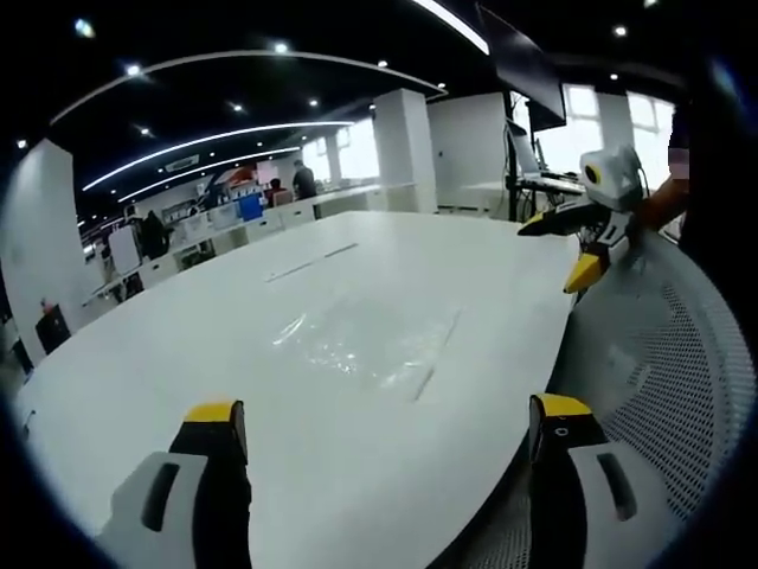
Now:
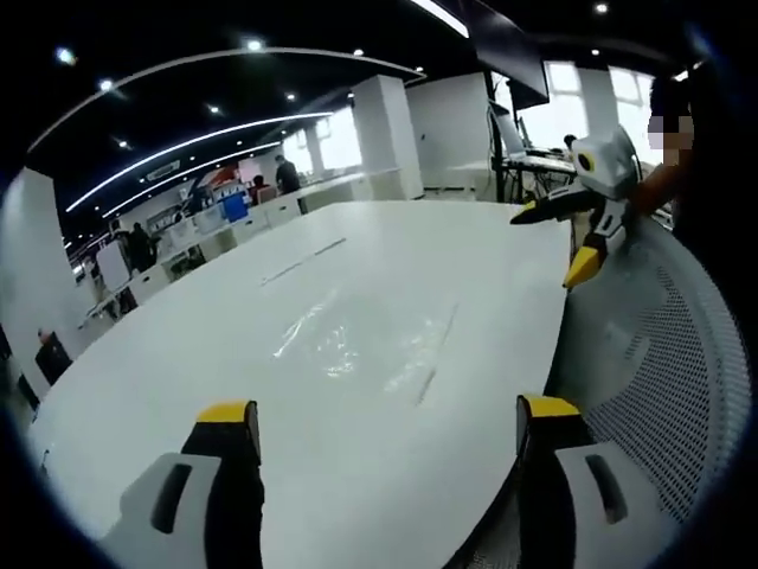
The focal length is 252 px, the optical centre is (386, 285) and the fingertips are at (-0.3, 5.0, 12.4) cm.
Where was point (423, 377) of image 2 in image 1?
[421, 376]
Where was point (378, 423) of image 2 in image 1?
[372, 418]
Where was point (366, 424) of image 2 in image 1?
[360, 419]
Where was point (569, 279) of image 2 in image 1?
[570, 283]
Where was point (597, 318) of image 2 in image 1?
[600, 336]
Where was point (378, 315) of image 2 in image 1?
[382, 316]
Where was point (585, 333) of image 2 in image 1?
[587, 351]
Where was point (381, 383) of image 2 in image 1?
[380, 380]
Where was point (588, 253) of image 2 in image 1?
[589, 259]
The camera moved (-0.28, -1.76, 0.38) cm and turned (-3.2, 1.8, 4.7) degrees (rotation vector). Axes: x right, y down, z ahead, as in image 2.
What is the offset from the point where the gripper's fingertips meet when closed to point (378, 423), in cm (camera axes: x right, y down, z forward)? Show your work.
In image 1: (372, 418)
Lens distortion: too large to triangulate
Depth: about 21.6 cm
Right of the camera: about -0.8 cm
Down from the camera: about 13.2 cm
From the fingertips = (right, down, depth) - fingertips = (-0.8, 13.2, 21.6) - (-0.3, 5.0, 12.4) = (-0.5, 8.2, 9.2) cm
Between the fingers? no
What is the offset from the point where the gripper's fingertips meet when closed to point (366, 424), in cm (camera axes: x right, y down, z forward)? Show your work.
In image 1: (360, 419)
Lens distortion: too large to triangulate
Depth: about 21.6 cm
Right of the camera: about -1.9 cm
Down from the camera: about 13.4 cm
From the fingertips = (right, down, depth) - fingertips = (-1.9, 13.4, 21.6) - (-0.3, 5.0, 12.4) = (-1.6, 8.4, 9.2) cm
Between the fingers? no
